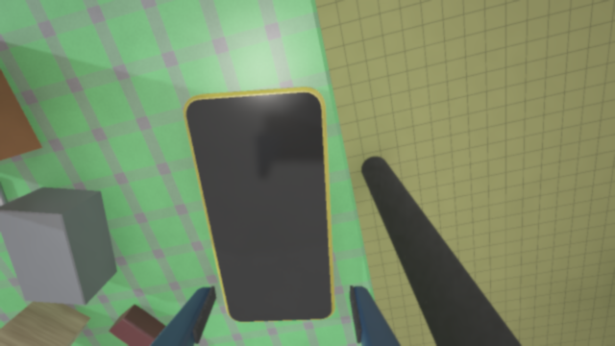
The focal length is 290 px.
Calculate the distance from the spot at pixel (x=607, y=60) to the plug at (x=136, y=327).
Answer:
124.8 centimeters.
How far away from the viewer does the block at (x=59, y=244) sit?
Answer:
14.2 centimeters.
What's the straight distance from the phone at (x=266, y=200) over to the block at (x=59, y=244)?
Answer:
10.4 centimeters.
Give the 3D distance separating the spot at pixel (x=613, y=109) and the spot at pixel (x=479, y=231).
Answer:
53.9 centimeters.
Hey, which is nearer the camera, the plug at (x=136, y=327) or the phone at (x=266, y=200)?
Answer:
The phone.
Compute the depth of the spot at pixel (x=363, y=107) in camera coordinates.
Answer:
89.6 centimeters.
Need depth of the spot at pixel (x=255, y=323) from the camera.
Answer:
19.5 centimeters.
